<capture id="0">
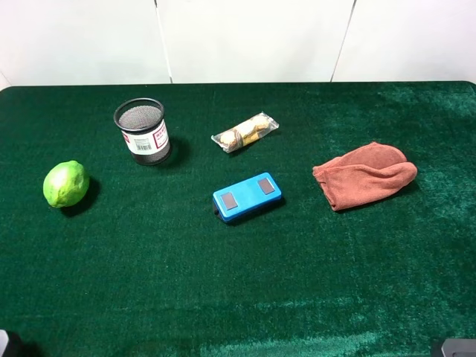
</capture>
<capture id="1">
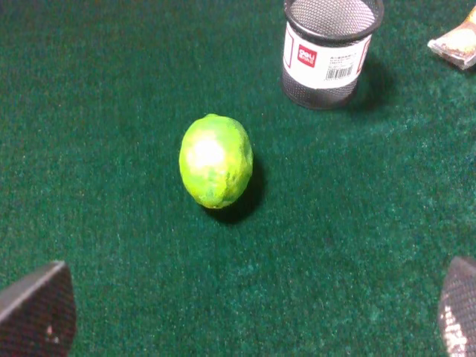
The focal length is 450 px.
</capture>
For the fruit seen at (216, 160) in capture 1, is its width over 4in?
no
